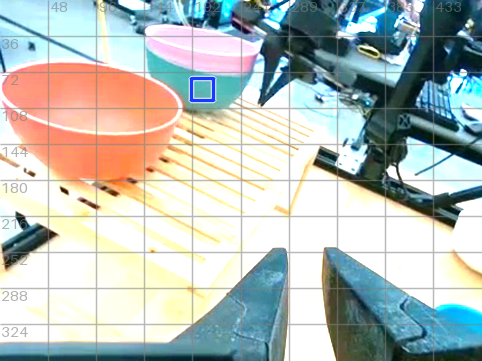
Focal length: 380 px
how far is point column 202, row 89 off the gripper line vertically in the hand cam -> 0.024 m up relative to the gripper axis.
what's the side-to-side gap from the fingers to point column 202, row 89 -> 0.102 m left to line up with point column 202, row 89.
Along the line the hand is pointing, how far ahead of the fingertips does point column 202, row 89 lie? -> Roughly 0.406 m.
